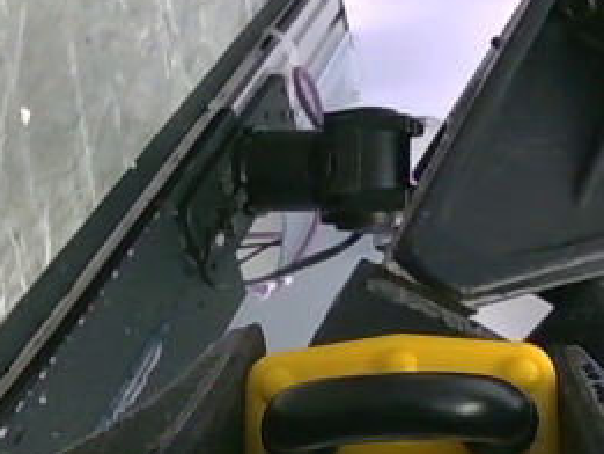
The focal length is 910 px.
| nearer to lens (the surface at (264, 31) / the surface at (417, 121)) | The surface at (417, 121). |
| the surface at (225, 290) to the surface at (183, 123) dist | 13 cm. |
| distance camera to the surface at (463, 12) | 89 cm. |
| the surface at (225, 290) depth from viewpoint | 68 cm. |
| the surface at (3, 418) z distance from camera | 47 cm. |
| closer: the surface at (183, 123) or the surface at (408, 31) | The surface at (183, 123). |
| 3D distance between the surface at (264, 31) and the surface at (408, 31) | 21 cm. |
